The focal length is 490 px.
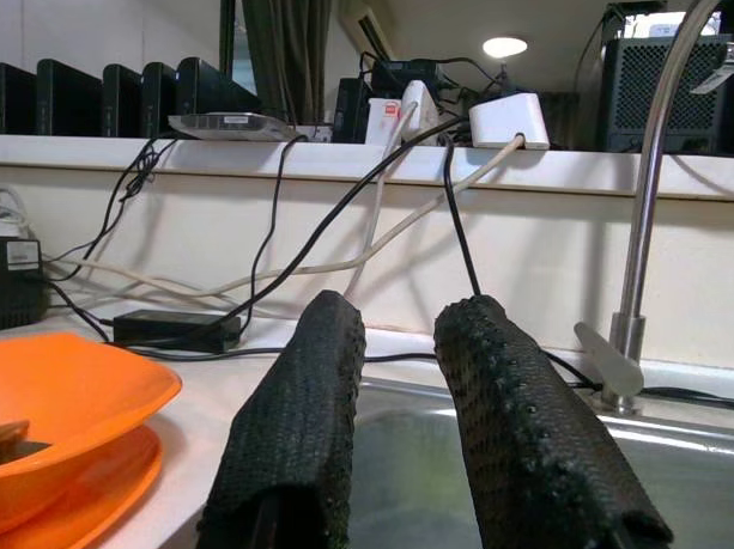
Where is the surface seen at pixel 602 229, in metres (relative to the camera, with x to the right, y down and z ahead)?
(0.242, -0.047, 0.485)

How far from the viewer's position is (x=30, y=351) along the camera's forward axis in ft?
1.03

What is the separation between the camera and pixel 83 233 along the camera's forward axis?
0.64 m

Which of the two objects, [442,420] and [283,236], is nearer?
[442,420]

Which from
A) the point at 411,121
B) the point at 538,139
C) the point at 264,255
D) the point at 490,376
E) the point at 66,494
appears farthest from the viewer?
the point at 264,255

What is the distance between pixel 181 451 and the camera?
31.9cm

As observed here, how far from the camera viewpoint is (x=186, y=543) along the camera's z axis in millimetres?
229

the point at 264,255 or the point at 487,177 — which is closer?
the point at 487,177

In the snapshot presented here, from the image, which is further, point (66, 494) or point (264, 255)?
point (264, 255)

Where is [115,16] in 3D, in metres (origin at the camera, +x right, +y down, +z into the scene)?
(-0.505, -0.520, 0.958)

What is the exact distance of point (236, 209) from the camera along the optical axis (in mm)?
582

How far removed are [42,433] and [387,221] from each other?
0.36 m

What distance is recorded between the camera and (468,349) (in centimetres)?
8.6

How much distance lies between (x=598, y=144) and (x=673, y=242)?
0.15m

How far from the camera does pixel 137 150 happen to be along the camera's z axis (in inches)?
22.87

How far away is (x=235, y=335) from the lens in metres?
0.55

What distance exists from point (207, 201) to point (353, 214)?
0.19 m

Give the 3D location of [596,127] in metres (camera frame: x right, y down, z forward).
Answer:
(0.273, -0.175, 0.561)

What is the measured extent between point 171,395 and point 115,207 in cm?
47.0

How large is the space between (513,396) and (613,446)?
0.01 meters

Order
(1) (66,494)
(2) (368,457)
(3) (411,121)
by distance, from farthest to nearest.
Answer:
(3) (411,121) > (2) (368,457) > (1) (66,494)

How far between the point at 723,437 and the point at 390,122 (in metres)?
0.45

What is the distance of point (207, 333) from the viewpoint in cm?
53.3
